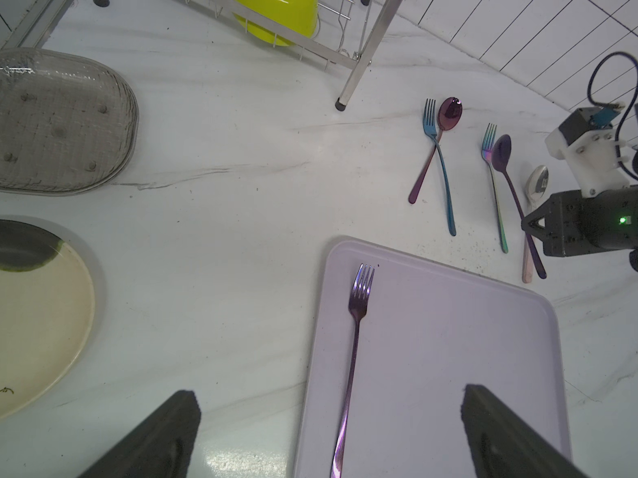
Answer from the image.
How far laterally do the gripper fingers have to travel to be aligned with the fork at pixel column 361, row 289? 0.058 metres right, roughly.
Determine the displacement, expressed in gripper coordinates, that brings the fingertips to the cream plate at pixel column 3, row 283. Go 0.259 metres left, 0.043 metres down and 0.127 metres forward.
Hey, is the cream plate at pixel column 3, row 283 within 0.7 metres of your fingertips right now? yes
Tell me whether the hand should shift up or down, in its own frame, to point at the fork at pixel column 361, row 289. To aim directly at the fork at pixel column 361, row 289, the end effector must shift, in its own frame, down.
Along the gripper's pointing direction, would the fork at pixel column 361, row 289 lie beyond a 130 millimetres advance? yes
